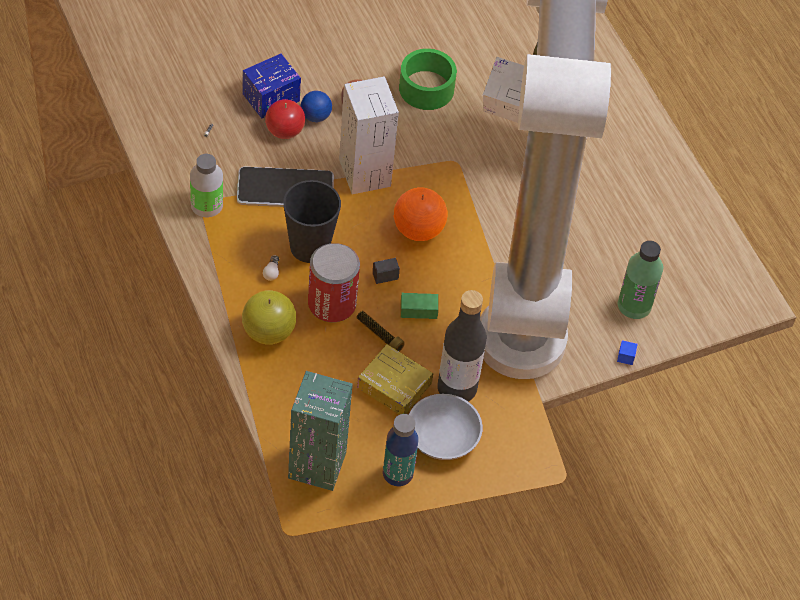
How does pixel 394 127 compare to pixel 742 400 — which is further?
pixel 742 400

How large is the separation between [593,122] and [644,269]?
1.279 feet

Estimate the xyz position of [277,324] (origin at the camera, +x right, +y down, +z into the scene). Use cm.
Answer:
(-18.1, 3.6, 304.2)

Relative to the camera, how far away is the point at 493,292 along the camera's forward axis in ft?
9.826

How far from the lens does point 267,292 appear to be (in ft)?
10.055

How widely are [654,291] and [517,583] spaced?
2.727 feet

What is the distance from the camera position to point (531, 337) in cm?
304.6

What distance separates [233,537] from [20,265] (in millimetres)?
736

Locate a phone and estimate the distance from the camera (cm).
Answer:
[273, 183], 325.7 cm

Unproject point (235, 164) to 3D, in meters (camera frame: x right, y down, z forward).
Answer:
(-0.262, -0.216, 3.285)

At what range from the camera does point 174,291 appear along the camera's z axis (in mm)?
4050

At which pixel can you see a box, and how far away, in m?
(319, 430), 2.834 m

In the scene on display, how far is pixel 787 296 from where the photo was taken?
163.12 inches

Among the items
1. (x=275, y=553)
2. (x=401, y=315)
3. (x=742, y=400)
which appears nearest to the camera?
(x=401, y=315)

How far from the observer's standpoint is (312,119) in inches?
130.68

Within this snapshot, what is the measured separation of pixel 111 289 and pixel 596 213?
117.0 centimetres

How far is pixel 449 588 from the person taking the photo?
3.723 m

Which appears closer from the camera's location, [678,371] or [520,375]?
[520,375]

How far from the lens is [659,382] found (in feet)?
13.142
